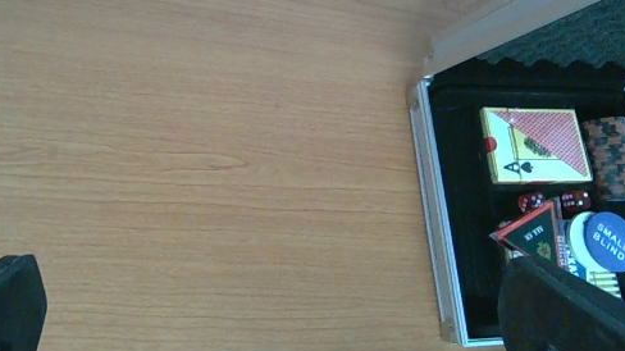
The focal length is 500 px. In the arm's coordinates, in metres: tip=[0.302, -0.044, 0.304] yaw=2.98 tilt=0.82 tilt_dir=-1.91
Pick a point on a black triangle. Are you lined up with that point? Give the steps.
Black triangle: at (529, 237)
Spot straight below the gripper: (199, 296)
Offset right in the picture ≈ 0.253 m
Offset up in the picture ≈ 0.042 m
Picture right, in the arm's axes = (cos(yaw), sin(yaw)) = (cos(2.98), sin(2.98)) = (-0.987, 0.161)
Picture up, in the arm's axes = (-sin(yaw), cos(yaw)) = (-0.161, -0.987)
Move = offset right * picture right + offset up * picture up = 0.253 * (-0.987, 0.161) + 0.042 * (-0.161, -0.987) = (-0.256, -0.001) m
New position = tip + move = (0.302, -0.044) + (-0.256, -0.001) = (0.046, -0.045) m
Distance to move = sqrt((-0.256)^2 + (-0.001)^2) = 0.256 m
Lined up (within 0.02 m)? 0.256 >= 0.02, so no
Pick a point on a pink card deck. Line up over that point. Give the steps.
Pink card deck: at (535, 145)
Spot straight below the gripper: (199, 296)
Offset right in the picture ≈ 0.276 m
Offset up in the picture ≈ 0.119 m
Picture right, in the arm's axes = (cos(yaw), sin(yaw)) = (cos(2.98), sin(2.98)) = (-0.987, 0.161)
Picture up, in the arm's axes = (-sin(yaw), cos(yaw)) = (-0.161, -0.987)
Move = offset right * picture right + offset up * picture up = 0.276 * (-0.987, 0.161) + 0.119 * (-0.161, -0.987) = (-0.292, -0.073) m
New position = tip + move = (0.302, -0.044) + (-0.292, -0.073) = (0.010, -0.117) m
Distance to move = sqrt((-0.292)^2 + (-0.073)^2) = 0.301 m
Already lined up (within 0.02 m)? 0.301 >= 0.02, so no
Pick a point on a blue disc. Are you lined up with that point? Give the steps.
Blue disc: at (608, 241)
Spot straight below the gripper: (199, 296)
Offset right in the picture ≈ 0.323 m
Offset up in the picture ≈ 0.040 m
Picture right, in the arm's axes = (cos(yaw), sin(yaw)) = (cos(2.98), sin(2.98)) = (-0.987, 0.161)
Picture up, in the arm's axes = (-sin(yaw), cos(yaw)) = (-0.161, -0.987)
Move = offset right * picture right + offset up * picture up = 0.323 * (-0.987, 0.161) + 0.040 * (-0.161, -0.987) = (-0.325, 0.013) m
New position = tip + move = (0.302, -0.044) + (-0.325, 0.013) = (-0.023, -0.031) m
Distance to move = sqrt((-0.325)^2 + 0.013^2) = 0.325 m
Lined up (within 0.02 m)? 0.325 >= 0.02, so no
